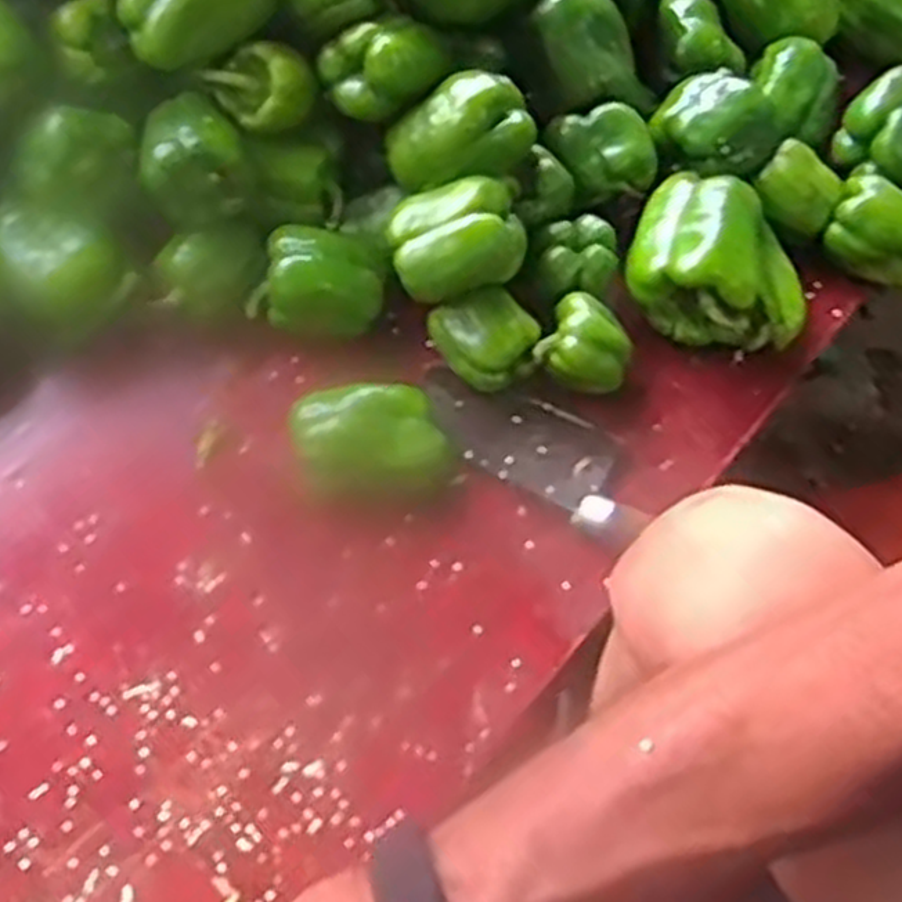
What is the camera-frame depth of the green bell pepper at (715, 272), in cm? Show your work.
Edge pixels: (623, 277), (799, 277)
Physical span across the view ≈ 12.1 cm
Apparent span = 799 - 623 = 176 px
Focal length ≈ 1040 px
Depth = focal length · physical span / apparent span = 1040 · 12.1 / 176 = 71.5 cm
